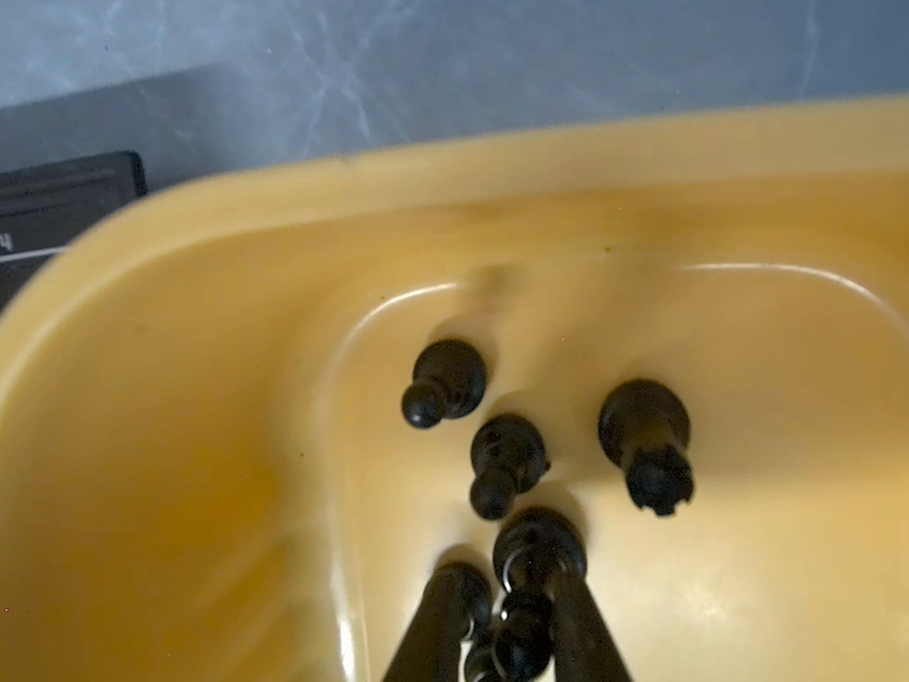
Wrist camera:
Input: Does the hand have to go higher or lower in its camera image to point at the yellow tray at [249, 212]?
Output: Up
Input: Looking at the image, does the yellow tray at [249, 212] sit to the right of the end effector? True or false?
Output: False
